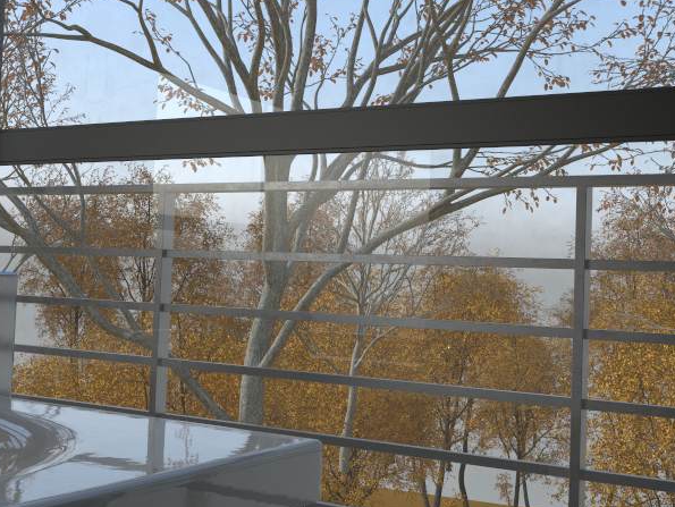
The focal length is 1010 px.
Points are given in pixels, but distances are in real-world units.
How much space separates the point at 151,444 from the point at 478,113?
961 millimetres

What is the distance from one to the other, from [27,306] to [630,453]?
49967mm

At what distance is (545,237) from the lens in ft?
11.0

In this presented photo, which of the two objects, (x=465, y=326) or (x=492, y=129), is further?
(x=465, y=326)

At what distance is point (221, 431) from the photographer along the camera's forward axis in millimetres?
1426

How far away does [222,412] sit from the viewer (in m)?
14.1

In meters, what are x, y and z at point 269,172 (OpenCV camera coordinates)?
(-0.95, -1.13, 14.04)

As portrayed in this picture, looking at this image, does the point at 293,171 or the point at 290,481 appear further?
the point at 293,171

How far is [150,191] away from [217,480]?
434 cm

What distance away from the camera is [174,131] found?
231 centimetres

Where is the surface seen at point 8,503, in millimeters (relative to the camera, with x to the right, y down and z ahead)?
(-308, 234, 943)

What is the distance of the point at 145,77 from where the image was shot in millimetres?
3969

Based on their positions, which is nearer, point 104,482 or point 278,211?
point 104,482

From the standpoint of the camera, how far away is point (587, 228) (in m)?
5.11

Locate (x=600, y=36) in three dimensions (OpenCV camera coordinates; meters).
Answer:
(0.91, -0.75, 3.49)

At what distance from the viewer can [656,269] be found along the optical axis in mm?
4986

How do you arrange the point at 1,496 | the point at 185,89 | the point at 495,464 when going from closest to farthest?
the point at 1,496 < the point at 495,464 < the point at 185,89

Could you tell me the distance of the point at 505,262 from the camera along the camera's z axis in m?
5.07

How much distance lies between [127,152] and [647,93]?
1207 mm

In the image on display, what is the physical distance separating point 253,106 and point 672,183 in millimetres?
8708

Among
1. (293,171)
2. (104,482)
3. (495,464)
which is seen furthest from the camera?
(495,464)

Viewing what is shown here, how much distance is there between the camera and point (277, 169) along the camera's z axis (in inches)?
577

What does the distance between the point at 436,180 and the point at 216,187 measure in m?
1.16
